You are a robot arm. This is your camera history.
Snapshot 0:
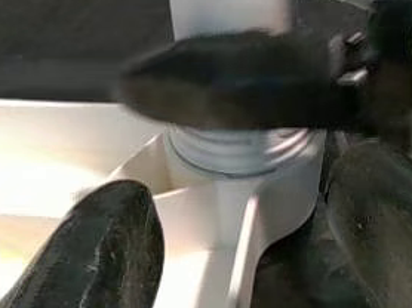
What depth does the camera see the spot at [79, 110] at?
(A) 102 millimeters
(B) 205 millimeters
(B)
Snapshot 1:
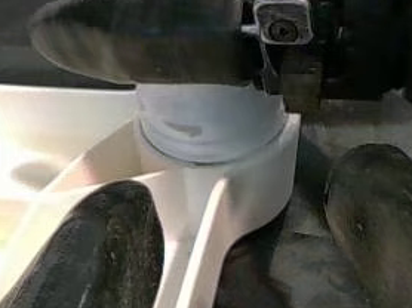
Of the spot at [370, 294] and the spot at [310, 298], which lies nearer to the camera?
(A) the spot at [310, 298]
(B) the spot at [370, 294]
(B)
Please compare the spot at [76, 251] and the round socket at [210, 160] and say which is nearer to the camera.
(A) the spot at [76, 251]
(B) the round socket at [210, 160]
(A)
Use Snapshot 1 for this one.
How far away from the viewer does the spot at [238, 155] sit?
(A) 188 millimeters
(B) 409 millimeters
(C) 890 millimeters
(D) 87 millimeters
(A)
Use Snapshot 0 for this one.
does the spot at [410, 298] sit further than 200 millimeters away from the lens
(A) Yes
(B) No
(B)
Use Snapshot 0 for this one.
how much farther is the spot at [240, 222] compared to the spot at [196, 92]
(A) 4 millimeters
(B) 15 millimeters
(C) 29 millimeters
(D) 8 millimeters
(C)
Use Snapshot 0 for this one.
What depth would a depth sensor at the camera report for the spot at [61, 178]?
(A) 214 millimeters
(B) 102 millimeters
(A)
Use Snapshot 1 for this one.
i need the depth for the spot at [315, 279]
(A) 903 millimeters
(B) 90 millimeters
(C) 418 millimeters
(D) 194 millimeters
(D)
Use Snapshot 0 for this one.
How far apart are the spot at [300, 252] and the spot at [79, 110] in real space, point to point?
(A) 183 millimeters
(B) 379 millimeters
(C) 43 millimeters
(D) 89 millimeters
(D)
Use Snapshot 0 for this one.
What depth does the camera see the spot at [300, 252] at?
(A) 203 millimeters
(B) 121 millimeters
(A)
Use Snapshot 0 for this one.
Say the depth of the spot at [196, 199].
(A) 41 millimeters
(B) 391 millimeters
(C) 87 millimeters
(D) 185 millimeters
(D)
